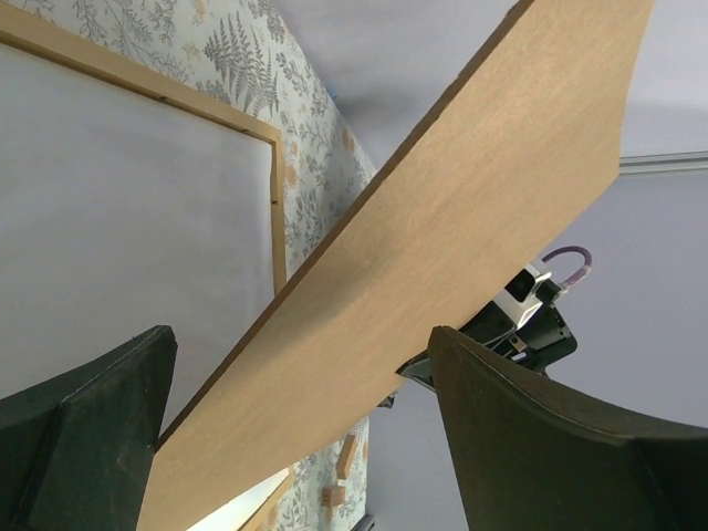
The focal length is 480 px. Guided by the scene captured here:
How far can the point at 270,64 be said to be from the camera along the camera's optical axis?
54.3cm

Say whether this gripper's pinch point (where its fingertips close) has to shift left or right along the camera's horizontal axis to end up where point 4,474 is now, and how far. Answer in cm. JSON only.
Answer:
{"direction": "left", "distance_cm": 3.2}

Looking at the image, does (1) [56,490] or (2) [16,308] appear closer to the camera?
(1) [56,490]

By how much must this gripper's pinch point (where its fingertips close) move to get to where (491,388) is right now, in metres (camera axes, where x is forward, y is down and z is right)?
(-0.047, 0.005, 0.044)

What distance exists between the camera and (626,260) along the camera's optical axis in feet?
3.179

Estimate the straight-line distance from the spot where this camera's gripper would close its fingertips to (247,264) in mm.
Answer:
349

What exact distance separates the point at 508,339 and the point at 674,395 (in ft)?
2.083

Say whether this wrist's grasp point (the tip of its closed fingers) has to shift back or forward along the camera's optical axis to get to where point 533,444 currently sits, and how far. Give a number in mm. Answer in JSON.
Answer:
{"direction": "back", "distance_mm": 64}

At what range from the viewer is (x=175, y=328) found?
1.210 feet

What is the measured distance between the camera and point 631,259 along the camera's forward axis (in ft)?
3.173

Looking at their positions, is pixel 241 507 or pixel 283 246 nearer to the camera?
pixel 241 507

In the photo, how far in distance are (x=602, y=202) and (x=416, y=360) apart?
75.4cm

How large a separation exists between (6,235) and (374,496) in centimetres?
95.4

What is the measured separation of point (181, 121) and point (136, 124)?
0.057 m

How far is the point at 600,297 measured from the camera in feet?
3.188

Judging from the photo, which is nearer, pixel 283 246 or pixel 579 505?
pixel 579 505

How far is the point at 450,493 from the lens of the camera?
0.978 metres

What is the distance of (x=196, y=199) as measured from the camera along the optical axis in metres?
0.398

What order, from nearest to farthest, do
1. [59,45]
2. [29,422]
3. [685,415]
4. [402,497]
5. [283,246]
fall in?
[29,422], [59,45], [283,246], [685,415], [402,497]

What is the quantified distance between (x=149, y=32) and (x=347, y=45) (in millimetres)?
351

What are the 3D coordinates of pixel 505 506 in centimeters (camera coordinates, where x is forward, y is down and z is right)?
(9.6, 4.7, 3.0)

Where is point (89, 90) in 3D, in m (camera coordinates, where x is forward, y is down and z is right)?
(0.286, -0.111, -0.168)

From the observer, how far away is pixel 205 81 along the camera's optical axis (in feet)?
1.354

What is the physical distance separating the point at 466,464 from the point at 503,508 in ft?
0.069

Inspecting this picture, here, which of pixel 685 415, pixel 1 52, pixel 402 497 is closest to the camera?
pixel 1 52

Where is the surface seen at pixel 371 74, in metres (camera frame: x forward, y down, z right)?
(0.705, -0.281, 0.023)

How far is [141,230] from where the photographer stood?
1.090 feet
